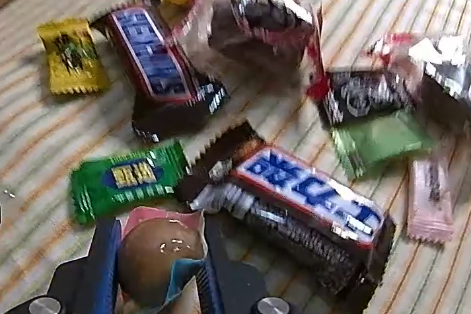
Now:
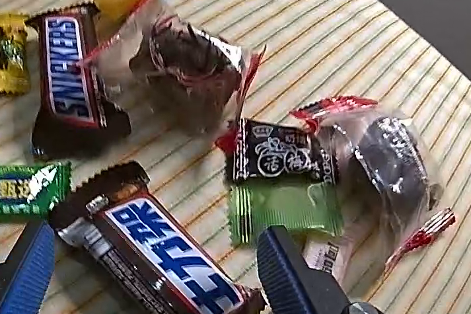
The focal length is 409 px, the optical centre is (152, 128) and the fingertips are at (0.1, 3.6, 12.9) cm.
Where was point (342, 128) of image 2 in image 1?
[412, 57]
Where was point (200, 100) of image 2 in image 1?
[285, 56]
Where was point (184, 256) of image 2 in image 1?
[323, 191]
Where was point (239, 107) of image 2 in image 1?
[318, 58]
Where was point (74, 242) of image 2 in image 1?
[214, 207]
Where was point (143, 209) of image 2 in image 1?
[272, 159]
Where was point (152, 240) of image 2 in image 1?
[291, 183]
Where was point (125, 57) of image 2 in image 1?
[203, 35]
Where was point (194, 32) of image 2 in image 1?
out of view
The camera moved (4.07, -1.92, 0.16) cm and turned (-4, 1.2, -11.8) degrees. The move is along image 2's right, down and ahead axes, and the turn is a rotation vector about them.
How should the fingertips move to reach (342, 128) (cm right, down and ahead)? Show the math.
Same point in image 1: (412, 57)
Lens distortion: too large to triangulate
Depth ~ 15.4 cm
Right of the camera ~ 7.7 cm
Down from the camera ~ 0.0 cm
Offset = (right, down, depth) - fingertips = (7.7, 0.0, 15.4) - (0.1, 3.6, 12.9) = (7.6, -3.6, 2.5) cm
Is that point where the fingertips would close? no
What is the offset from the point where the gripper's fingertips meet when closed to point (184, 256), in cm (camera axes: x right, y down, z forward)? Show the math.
Same point in image 1: (323, 191)
Lens distortion: too large to triangulate
Depth ~ 13.1 cm
Right of the camera ~ 1.1 cm
Down from the camera ~ 4.3 cm
Offset = (right, down, depth) - fingertips = (1.1, 4.3, 13.1) - (0.1, 3.6, 12.9) = (1.0, 0.7, 0.2) cm
Is that point where the fingertips would close? yes
